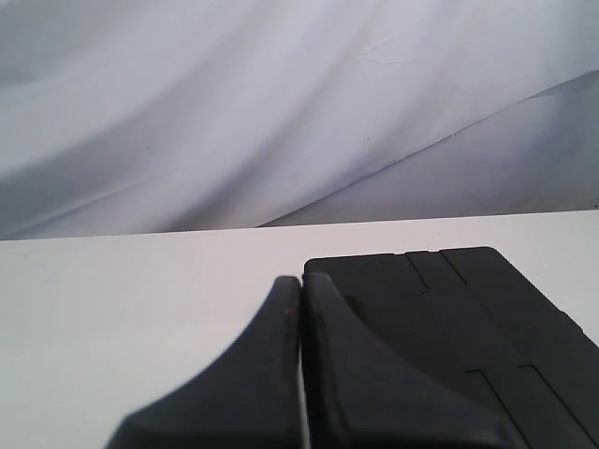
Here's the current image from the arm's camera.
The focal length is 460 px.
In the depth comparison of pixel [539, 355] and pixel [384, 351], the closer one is pixel [384, 351].
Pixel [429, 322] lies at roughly 39.3 cm from the camera.
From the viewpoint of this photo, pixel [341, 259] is 50.8 cm away.
